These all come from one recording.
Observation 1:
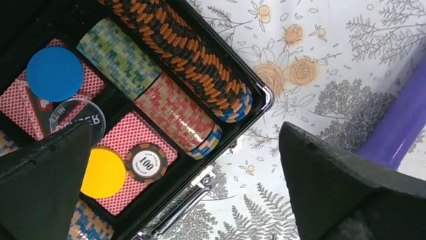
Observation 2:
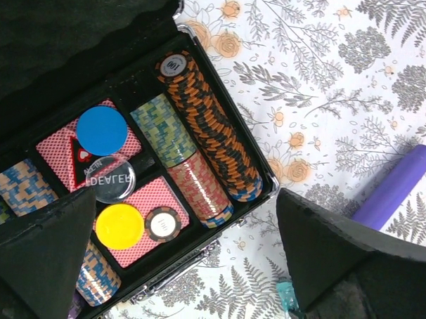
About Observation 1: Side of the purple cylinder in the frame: right.
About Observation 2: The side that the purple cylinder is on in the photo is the right.
